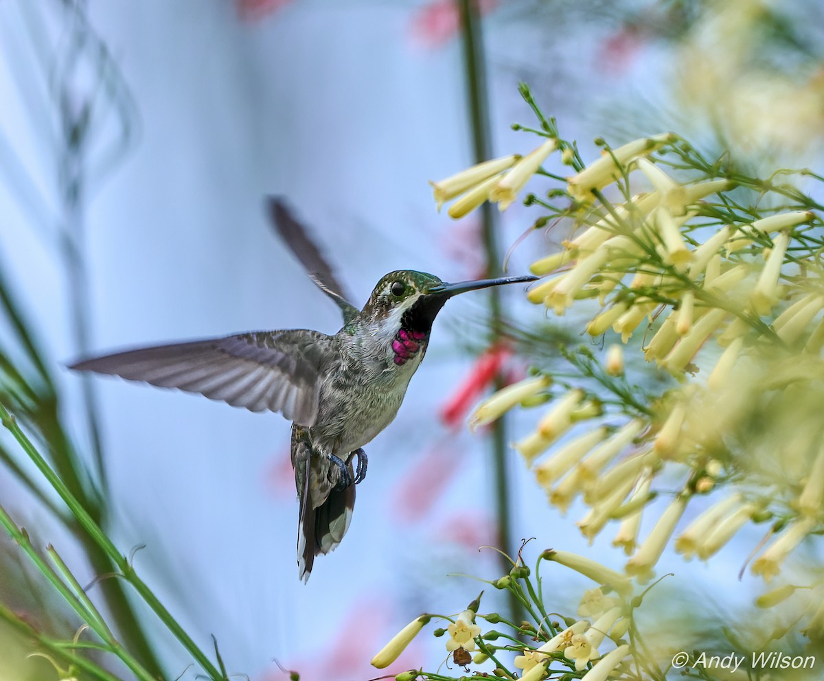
For the hovering hummingbird at x=314, y=379, the width is 12.8 centimetres.
From the lens, the hovering hummingbird at x=314, y=379 is about 42.2 centimetres away.
